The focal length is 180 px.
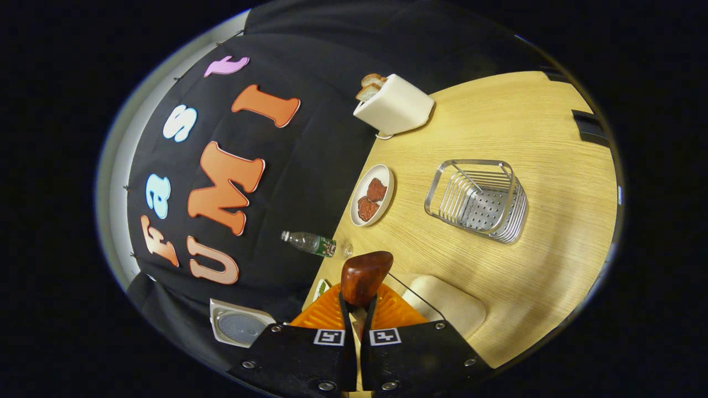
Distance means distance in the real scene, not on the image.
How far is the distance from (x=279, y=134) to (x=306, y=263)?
0.673 meters

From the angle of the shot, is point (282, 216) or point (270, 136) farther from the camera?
point (282, 216)

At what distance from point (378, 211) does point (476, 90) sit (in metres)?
0.445

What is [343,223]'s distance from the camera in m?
0.742

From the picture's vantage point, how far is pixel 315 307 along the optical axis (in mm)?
89

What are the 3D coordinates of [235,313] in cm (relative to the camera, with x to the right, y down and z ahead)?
(-34.5, 35.9, 32.0)

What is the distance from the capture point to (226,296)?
2.220ft

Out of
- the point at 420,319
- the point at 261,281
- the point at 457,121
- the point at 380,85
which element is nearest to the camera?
the point at 420,319

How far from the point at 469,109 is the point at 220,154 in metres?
0.851

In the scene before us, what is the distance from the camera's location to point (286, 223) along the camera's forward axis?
0.717m

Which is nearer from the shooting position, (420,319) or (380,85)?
(420,319)

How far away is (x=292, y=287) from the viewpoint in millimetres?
797

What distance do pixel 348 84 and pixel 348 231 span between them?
0.742 metres

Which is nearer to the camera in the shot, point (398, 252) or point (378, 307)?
point (378, 307)

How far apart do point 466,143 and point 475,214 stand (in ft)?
0.548

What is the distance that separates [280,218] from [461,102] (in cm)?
78.2

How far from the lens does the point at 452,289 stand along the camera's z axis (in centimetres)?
20.1

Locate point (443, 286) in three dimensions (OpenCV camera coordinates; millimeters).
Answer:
(133, 142, 216)

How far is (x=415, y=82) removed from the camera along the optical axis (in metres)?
0.669

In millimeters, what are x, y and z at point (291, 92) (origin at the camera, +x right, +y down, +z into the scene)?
(-273, -542, 580)

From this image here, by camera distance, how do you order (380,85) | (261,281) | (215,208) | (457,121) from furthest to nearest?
(261,281), (215,208), (380,85), (457,121)

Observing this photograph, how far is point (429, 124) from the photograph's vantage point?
405 mm

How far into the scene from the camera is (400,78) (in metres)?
0.323
